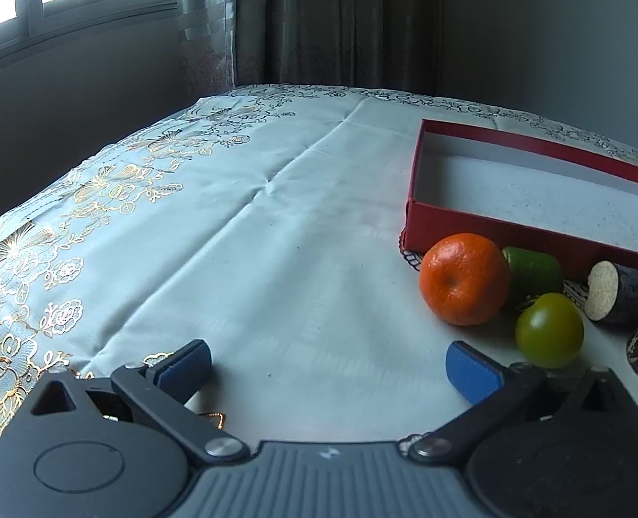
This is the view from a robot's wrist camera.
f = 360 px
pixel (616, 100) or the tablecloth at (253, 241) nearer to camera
tablecloth at (253, 241)

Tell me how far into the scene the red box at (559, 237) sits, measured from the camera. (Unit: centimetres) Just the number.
16.8

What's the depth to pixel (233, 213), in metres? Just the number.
0.255

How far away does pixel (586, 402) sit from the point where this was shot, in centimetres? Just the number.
6.7

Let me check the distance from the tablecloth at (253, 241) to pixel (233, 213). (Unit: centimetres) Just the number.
4.1

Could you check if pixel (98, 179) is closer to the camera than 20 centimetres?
No.

